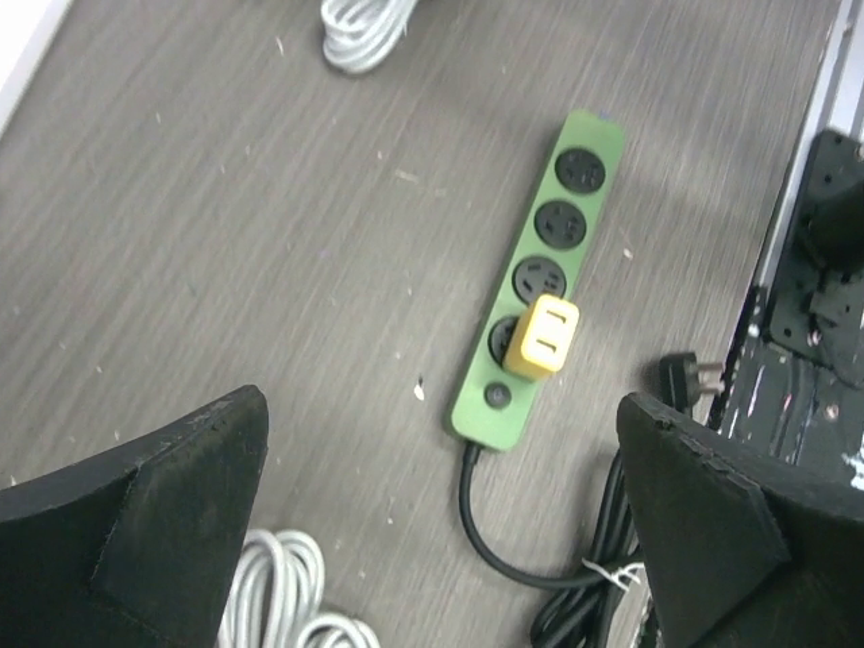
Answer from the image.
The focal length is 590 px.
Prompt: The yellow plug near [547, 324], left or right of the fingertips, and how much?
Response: I'd say 5.7 cm right.

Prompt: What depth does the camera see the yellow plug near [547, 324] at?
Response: Around 32.5 cm.

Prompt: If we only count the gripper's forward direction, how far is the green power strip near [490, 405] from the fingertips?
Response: Approx. 11.0 cm.

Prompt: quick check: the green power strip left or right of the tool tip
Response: Hmm, right.

